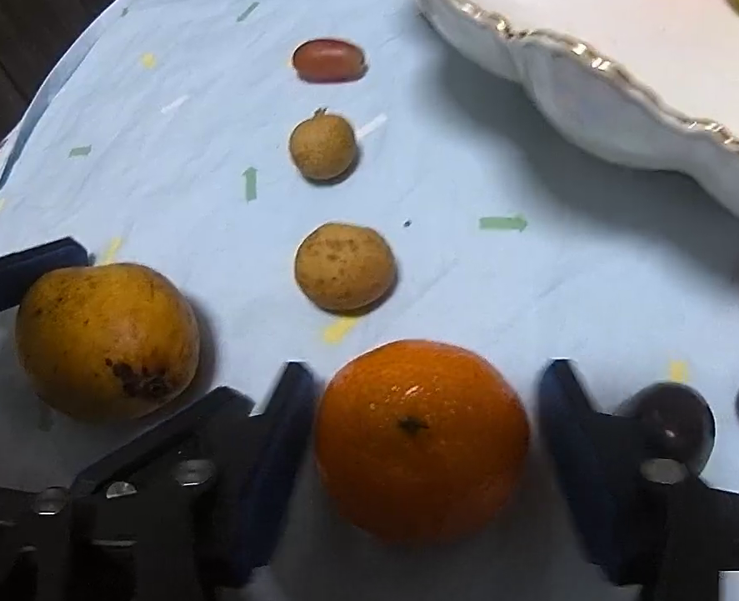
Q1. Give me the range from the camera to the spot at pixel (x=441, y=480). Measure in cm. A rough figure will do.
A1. 9 cm

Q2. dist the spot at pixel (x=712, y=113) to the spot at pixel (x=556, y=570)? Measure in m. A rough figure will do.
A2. 0.16 m

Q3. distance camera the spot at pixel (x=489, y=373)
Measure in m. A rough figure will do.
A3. 0.11 m

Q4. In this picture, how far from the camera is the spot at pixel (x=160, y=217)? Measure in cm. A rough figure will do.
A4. 18 cm

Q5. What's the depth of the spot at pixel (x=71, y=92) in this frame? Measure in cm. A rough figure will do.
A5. 23 cm

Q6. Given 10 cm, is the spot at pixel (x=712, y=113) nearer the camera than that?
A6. No

